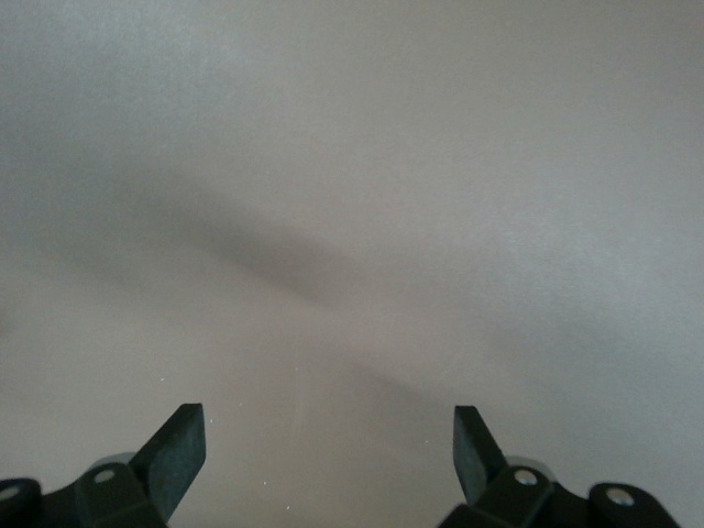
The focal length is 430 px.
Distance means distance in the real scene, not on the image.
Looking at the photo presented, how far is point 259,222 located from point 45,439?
21.0cm

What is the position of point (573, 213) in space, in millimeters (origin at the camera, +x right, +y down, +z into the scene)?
(132, -33, 256)

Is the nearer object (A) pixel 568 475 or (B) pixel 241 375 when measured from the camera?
(B) pixel 241 375

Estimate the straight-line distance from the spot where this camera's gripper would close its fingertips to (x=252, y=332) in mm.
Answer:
121

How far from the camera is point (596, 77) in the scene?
239 mm

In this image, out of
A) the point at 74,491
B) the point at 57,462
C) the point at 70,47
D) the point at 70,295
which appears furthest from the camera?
the point at 57,462

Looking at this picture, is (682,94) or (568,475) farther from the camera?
(568,475)

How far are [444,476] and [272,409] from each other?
5.12 inches

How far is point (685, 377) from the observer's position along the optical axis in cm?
28.3

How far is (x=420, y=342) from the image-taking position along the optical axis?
274 mm

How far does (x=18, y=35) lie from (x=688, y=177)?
1.273 ft

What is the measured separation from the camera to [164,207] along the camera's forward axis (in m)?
0.251

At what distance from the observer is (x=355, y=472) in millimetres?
295

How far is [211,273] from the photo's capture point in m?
0.261

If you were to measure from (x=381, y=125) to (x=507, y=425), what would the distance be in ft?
0.699

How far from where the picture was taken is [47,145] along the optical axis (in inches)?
9.52

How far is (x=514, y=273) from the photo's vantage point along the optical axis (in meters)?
0.264

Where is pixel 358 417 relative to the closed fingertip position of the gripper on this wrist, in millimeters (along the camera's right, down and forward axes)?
(12, 37, 121)

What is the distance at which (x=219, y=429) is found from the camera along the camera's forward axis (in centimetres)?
28.6

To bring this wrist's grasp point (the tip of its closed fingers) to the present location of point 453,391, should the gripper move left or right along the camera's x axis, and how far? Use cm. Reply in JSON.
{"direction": "right", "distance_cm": 7.5}

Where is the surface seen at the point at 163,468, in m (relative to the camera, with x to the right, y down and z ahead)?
(-0.054, 0.056, 0.119)

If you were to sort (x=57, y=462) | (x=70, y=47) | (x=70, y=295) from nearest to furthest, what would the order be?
(x=70, y=47)
(x=70, y=295)
(x=57, y=462)

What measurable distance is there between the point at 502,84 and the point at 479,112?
20mm

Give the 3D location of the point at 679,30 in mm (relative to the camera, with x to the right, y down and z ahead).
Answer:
(179, -132, 234)

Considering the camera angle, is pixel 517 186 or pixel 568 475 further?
pixel 568 475

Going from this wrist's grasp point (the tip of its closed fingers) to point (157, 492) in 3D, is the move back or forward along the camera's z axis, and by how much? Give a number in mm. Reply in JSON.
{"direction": "back", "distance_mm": 50}

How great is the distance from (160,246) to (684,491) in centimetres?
39.6
